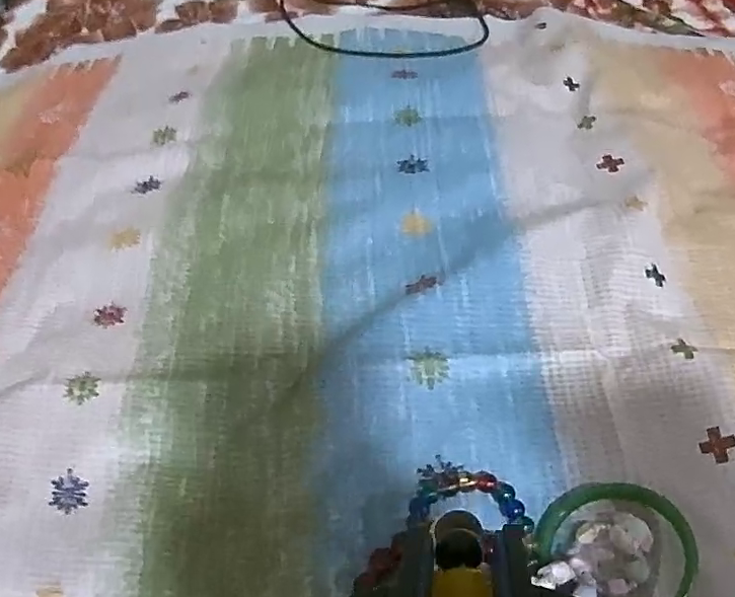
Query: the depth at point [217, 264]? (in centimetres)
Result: 37.4
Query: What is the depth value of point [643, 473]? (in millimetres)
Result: 267
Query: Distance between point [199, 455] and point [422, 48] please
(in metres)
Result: 0.417
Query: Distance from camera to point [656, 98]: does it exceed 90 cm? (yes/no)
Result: no
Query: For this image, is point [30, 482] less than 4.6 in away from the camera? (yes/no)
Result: no
